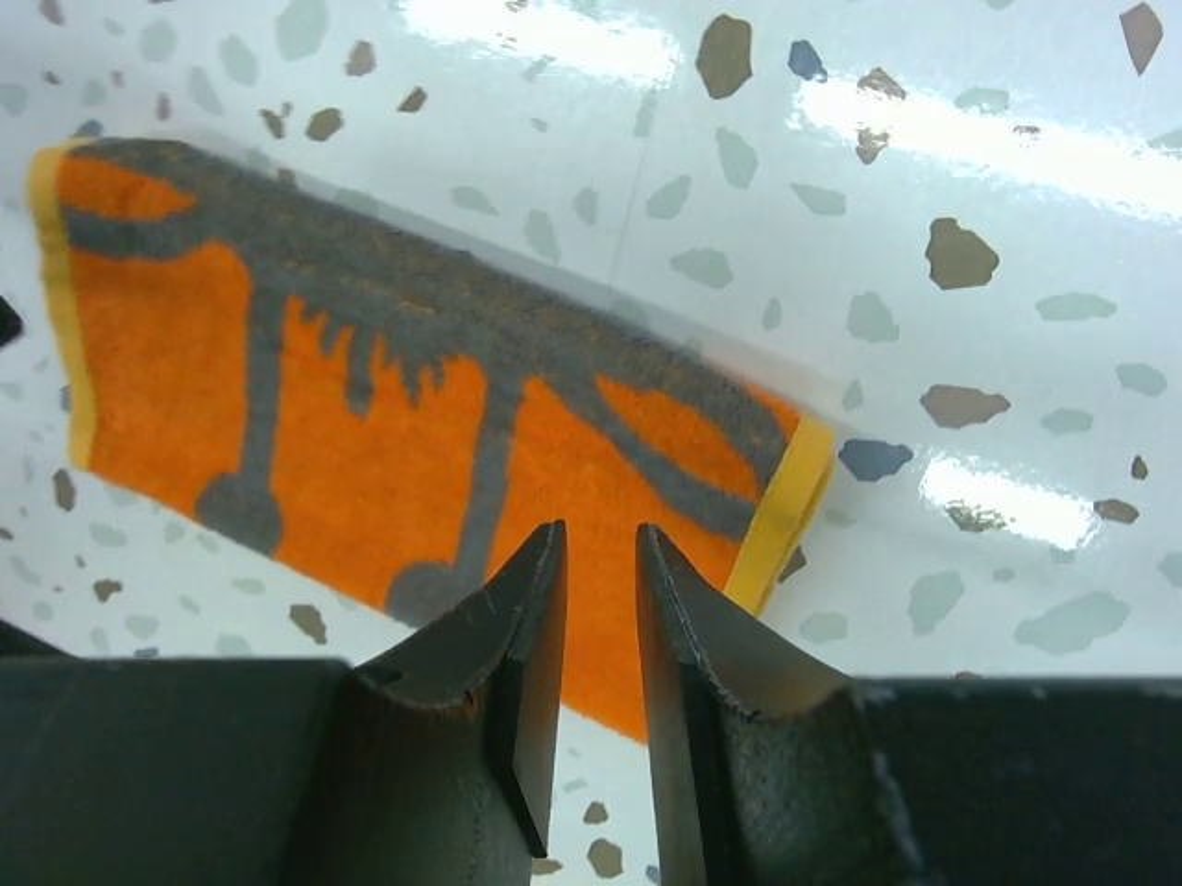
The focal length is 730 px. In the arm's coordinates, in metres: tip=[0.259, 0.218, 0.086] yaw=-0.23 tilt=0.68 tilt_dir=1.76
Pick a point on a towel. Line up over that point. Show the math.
Towel: at (359, 401)
Where the gripper would land: (664, 470)
Gap right in the image: about -0.100 m
Gap up in the image: about 0.013 m
Image right, in the arm's axes = (cos(yaw), sin(yaw)) = (cos(-0.23), sin(-0.23)) = (0.974, -0.228)
Image up, in the arm's axes = (-sin(yaw), cos(yaw)) = (0.228, 0.974)
Move = gap right * image right + gap up * image up = -0.100 * (0.974, -0.228) + 0.013 * (0.228, 0.974) = (-0.094, 0.035) m
New position = tip + move = (0.259, 0.218) + (-0.094, 0.035) = (0.165, 0.253) m
Length of the move = sqrt((-0.094)^2 + 0.035^2) = 0.100 m
Lined up already (within 0.02 m)? 0.100 >= 0.02, so no
